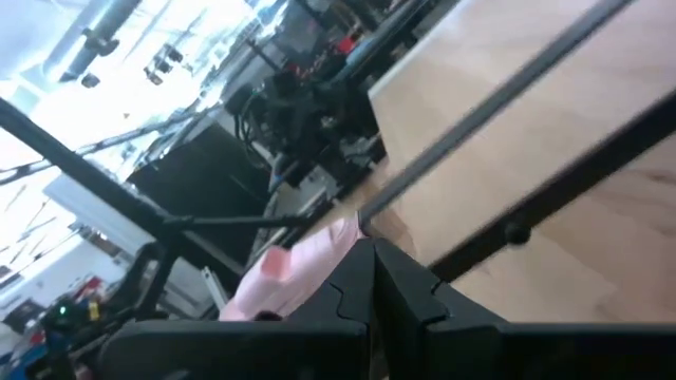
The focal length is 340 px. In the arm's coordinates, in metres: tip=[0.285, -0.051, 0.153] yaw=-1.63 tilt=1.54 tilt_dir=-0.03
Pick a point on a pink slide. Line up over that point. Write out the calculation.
Pink slide: at (287, 274)
Where the gripper would land: below the picture
Offset right in the picture ≈ -0.225 m
Offset up in the picture ≈ 0.313 m
Picture right, in the arm's axes = (cos(yaw), sin(yaw)) = (cos(-1.63), sin(-1.63)) = (-0.059, -0.998)
Picture up, in the arm's axes = (-sin(yaw), cos(yaw)) = (0.998, -0.059)
Move = offset right × picture right + offset up × picture up = -0.225 × (-0.059, -0.998) + 0.313 × (0.998, -0.059) = (0.326, 0.206) m
New position = tip + move = (0.285, -0.051) + (0.326, 0.206) = (0.611, 0.155) m
Length of the move = √(0.326² + 0.206²) = 0.386 m
Lined up already (within 0.02 m)? 0.386 ≥ 0.02, so no
